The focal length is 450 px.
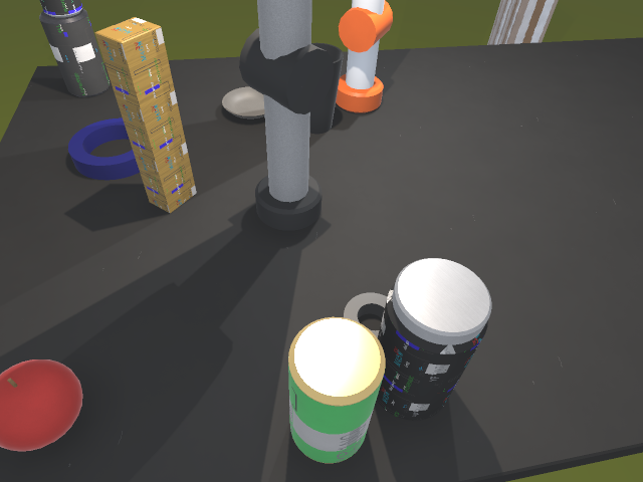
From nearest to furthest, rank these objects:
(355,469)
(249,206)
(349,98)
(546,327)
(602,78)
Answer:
1. (355,469)
2. (546,327)
3. (249,206)
4. (349,98)
5. (602,78)

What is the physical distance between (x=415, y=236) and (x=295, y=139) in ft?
0.630

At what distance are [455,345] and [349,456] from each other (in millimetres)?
139

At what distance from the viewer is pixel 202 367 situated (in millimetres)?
426

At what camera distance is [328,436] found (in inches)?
12.76

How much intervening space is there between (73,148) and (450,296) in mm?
539

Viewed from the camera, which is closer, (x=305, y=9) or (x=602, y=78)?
(x=305, y=9)

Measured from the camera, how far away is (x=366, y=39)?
653 mm

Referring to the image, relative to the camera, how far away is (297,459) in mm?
373

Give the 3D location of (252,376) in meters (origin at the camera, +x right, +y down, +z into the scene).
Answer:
(-0.064, 0.126, 0.421)

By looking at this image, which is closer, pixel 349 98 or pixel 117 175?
pixel 117 175

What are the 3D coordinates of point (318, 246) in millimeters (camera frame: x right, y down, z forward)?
(-3, 7, 536)

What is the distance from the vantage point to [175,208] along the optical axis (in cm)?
56.7

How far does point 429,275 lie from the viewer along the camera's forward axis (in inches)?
12.95

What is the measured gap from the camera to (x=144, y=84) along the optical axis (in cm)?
44.8

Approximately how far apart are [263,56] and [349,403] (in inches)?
12.23

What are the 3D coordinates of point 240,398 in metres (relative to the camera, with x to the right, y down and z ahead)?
(-0.073, 0.141, 0.407)

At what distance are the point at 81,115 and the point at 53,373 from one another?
19.11 inches

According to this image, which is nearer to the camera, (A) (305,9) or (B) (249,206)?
(A) (305,9)

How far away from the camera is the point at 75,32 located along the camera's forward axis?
66.9 cm

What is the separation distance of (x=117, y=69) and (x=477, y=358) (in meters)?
0.450

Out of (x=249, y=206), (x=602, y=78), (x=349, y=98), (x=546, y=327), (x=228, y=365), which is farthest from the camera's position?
(x=602, y=78)

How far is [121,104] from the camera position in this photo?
1.548 ft
